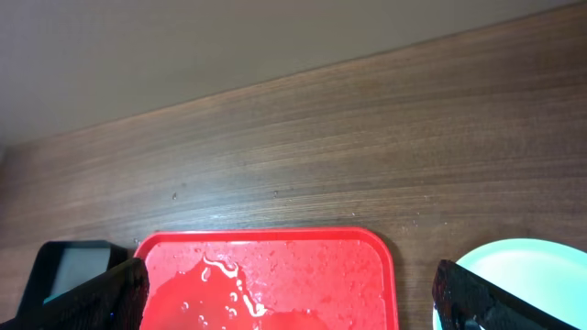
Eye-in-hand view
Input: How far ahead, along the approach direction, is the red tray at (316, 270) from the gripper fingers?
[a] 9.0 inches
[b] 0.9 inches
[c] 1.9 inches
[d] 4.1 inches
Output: [a]
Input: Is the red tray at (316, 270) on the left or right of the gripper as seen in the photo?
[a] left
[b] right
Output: [b]
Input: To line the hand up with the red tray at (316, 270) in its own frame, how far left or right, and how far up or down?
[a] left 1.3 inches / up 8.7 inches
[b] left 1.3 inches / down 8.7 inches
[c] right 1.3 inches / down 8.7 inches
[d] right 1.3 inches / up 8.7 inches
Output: [c]
